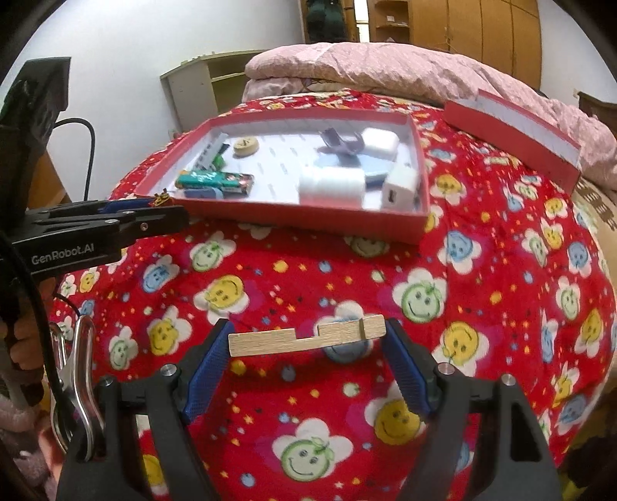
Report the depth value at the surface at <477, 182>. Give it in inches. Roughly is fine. Somewhere near 7 inches.
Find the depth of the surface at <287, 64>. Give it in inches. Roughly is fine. It's 24 inches away.
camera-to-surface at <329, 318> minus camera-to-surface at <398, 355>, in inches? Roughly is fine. Depth difference is 2 inches.
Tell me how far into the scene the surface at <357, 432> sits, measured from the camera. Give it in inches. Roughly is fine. Its depth is about 4 inches.
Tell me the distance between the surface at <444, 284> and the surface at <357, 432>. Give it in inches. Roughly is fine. The distance is about 4 inches.
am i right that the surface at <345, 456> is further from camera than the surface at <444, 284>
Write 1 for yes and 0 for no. 0
